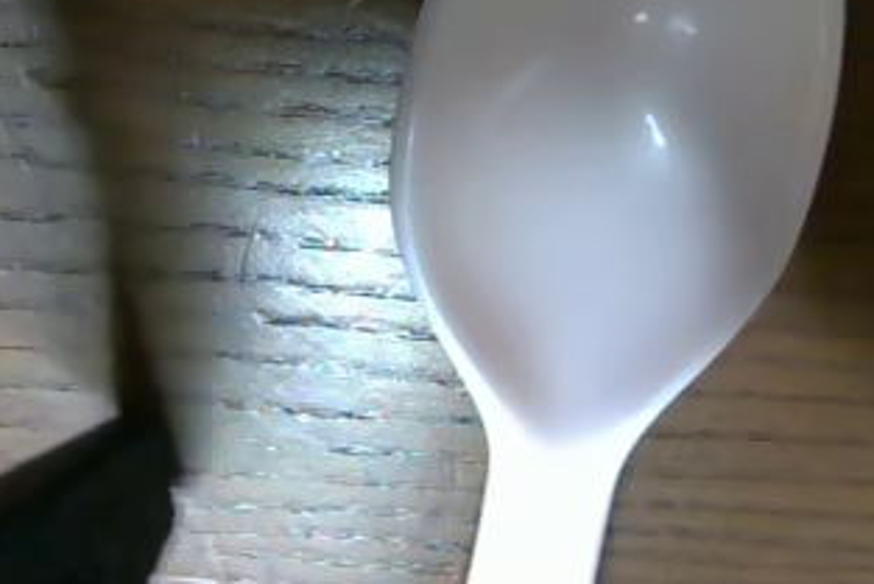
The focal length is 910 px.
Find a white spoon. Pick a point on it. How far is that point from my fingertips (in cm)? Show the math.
Where the fingertips would meet: at (559, 499), depth ~ 9.5 cm
White spoon: at (621, 146), depth ~ 7.0 cm
Forward = object depth - fingertip depth = 7.0 - 9.5 = -2.5 cm
Right of the fingertips ~ 0.5 cm
Down from the fingertips ~ -3.6 cm
Total distance = sqrt(forward**2 + right**2 + down**2) = sqrt((-2.5)**2 + 0.5**2 + (-3.6)**2) = 4.4 cm
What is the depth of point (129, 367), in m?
0.091
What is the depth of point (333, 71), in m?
0.075
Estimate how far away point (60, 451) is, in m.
0.088
